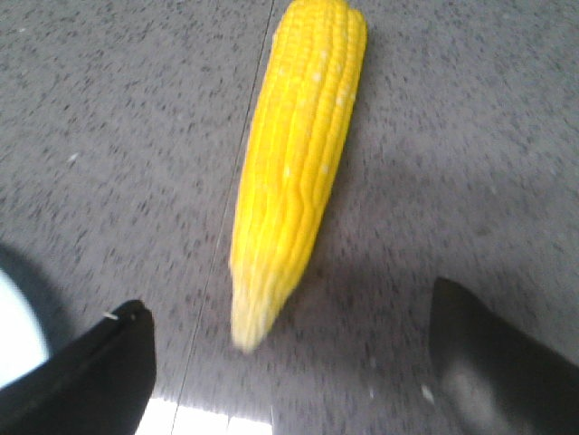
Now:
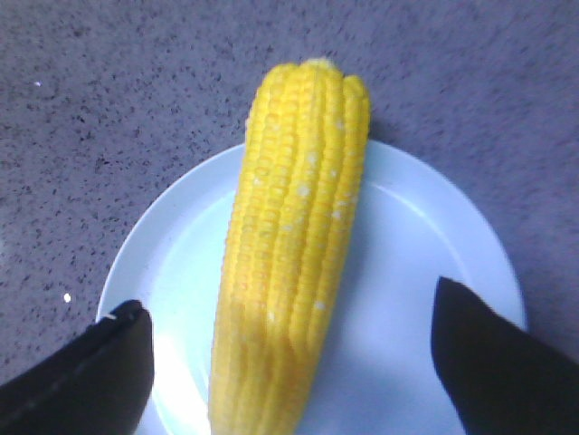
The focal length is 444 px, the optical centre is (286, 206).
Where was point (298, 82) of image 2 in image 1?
moved
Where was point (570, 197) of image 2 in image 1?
[112, 232]
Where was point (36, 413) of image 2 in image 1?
on the gripper
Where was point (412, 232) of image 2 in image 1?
out of view
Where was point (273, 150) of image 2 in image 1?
moved
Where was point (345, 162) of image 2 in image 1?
moved
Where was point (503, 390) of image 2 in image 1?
on the gripper
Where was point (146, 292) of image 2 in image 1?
out of view
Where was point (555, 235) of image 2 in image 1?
[102, 269]
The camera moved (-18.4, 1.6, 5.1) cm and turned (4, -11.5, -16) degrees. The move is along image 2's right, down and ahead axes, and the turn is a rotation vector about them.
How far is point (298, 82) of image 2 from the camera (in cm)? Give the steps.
In image 1: it moved, so can't triangulate
Estimated depth: about 17.3 cm
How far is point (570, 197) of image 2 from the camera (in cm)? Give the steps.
In image 1: (112, 232)
Lens distortion: small
Without the rotation = (112, 232) rotated by (-4, 11.5, 16) degrees = (203, 226)
Disparity in x = 203 - 570 = -367 px
Pixels from centre = 203 - 286 = -83 px
Depth = (focal length * move right - pixels from centre * move ahead) / disparity = (444 * (-18.4) - (-83) * 5.1) / (-367) = (-8169.6 - (-423.3)) / (-367) = -7746.3 / (-367) = 21.1 cm
